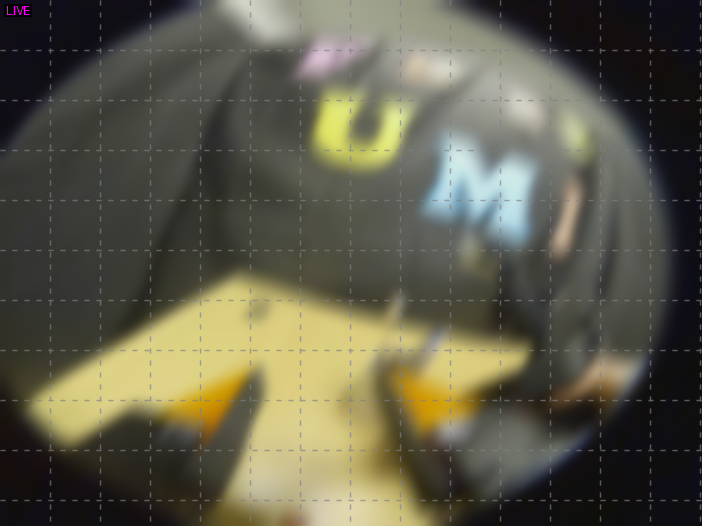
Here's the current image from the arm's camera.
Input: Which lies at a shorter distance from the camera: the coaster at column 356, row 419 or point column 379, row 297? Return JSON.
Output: {"answer": "coaster at column 356, row 419"}
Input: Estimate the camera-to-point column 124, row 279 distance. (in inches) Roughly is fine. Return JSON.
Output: {"answer_in": 22}
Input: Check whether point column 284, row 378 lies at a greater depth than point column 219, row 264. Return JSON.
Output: {"answer": false}
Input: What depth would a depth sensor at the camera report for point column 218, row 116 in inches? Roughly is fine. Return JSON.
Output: {"answer_in": 28}
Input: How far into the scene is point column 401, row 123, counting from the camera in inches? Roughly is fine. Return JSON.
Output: {"answer_in": 29}
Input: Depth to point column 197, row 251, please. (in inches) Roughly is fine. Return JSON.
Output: {"answer_in": 32}
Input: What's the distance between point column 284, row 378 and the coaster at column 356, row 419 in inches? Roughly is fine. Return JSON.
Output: {"answer_in": 6}
